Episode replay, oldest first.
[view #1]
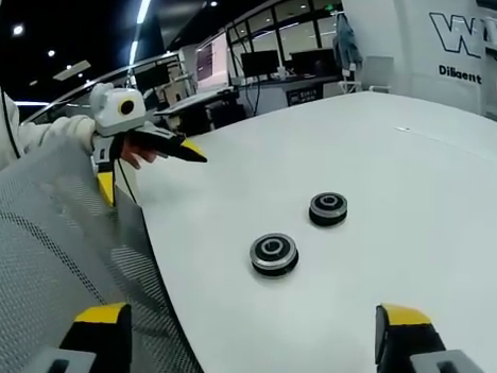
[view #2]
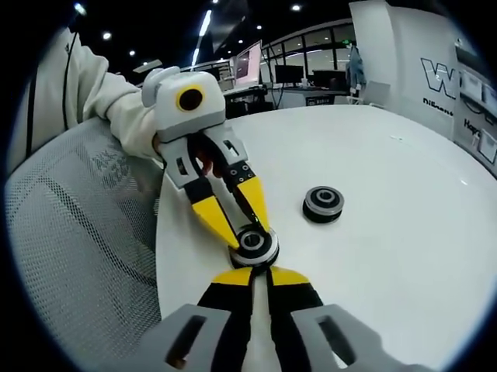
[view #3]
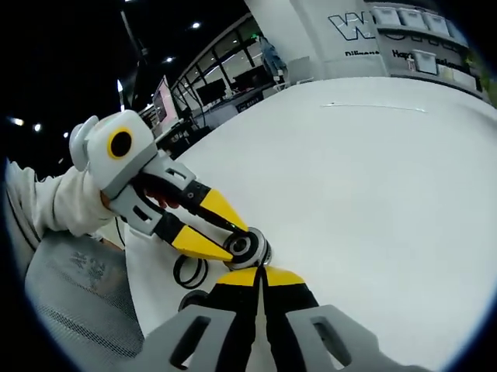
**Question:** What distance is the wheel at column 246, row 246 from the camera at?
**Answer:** 12.7 cm

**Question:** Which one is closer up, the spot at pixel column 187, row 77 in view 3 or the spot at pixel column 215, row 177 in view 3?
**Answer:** the spot at pixel column 215, row 177 in view 3

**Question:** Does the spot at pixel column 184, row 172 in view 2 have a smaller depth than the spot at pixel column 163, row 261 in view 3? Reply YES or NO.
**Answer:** YES

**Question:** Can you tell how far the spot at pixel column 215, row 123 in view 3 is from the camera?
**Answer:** 227.5 cm

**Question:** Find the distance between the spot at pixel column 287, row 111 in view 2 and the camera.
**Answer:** 61.3 cm

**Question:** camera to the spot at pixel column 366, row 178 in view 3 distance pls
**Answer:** 14.7 cm

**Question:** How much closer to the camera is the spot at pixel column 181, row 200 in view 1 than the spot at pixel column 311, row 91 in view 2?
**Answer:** 139.5 cm

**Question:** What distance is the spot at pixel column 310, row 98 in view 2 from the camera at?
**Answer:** 180.5 cm

